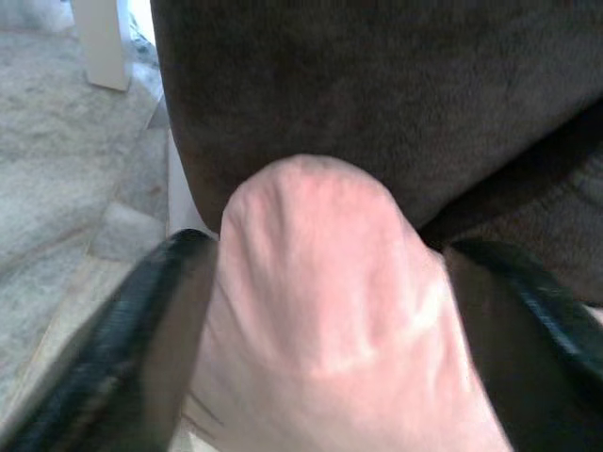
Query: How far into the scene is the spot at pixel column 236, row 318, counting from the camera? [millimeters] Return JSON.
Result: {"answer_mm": 213}
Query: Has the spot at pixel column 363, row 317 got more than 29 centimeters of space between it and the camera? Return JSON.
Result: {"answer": false}
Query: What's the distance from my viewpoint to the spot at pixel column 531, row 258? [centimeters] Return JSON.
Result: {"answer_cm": 7.9}
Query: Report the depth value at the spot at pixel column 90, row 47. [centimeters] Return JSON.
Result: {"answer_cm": 48.5}
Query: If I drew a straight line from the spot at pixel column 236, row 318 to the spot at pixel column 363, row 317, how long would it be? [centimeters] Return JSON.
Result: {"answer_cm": 7.3}
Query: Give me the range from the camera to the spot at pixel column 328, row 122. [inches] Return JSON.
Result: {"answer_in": 8.1}
